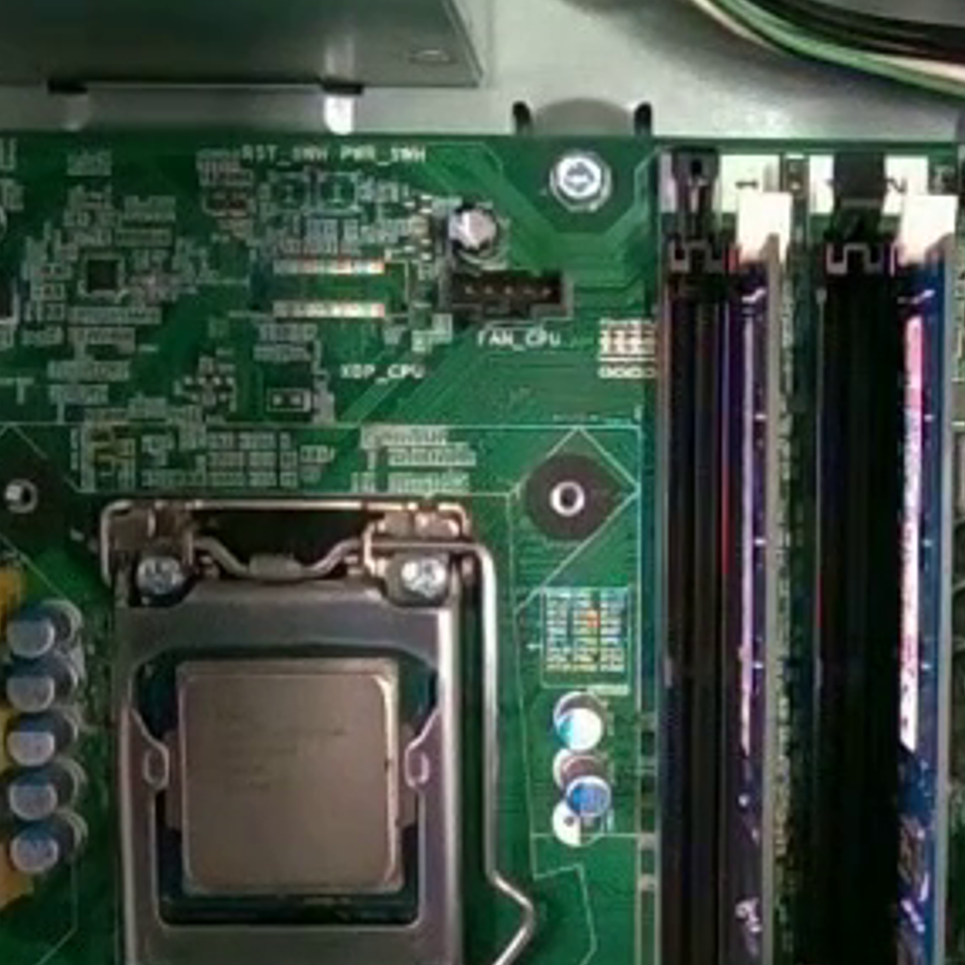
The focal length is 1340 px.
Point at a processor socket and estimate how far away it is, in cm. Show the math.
Location: (285, 784)
Endpoints: (287, 658), (293, 894)
Size in the image = √((293 − 287)² + (894 − 658)²) = 236 px
Real size ≈ 3.2 cm
Distance from the camera = focal length × real size / size in the image = 1340 × 3.2 / 236 = 18.2 cm
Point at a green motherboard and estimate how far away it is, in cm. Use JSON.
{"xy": [113, 285], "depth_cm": 18.2}
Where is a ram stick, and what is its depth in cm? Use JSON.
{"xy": [757, 625], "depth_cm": 17.9}
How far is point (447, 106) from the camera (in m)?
0.189
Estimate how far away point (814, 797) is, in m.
0.185
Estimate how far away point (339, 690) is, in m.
0.181
